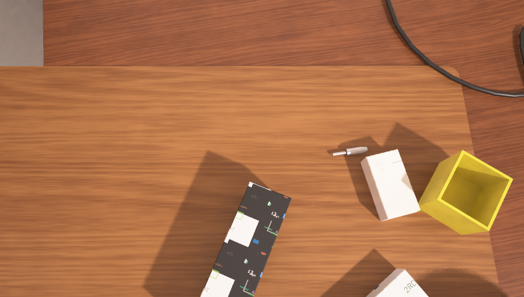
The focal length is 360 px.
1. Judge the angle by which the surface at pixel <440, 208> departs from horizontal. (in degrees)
90°
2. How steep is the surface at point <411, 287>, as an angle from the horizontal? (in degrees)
0°
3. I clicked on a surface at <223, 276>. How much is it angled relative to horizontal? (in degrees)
0°
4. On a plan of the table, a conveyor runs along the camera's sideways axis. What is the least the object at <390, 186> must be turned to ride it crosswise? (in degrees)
16°
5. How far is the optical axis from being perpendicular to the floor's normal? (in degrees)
73°
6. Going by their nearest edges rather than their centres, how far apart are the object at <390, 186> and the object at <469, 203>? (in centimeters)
0.8 cm
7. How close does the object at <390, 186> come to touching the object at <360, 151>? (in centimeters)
1.0 cm
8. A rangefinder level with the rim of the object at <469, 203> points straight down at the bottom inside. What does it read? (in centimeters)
5.2 cm
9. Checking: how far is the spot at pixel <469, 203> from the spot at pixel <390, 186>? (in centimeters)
10.7 cm
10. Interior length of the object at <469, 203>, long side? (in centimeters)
6.1 cm
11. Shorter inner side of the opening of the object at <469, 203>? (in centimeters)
5.4 cm
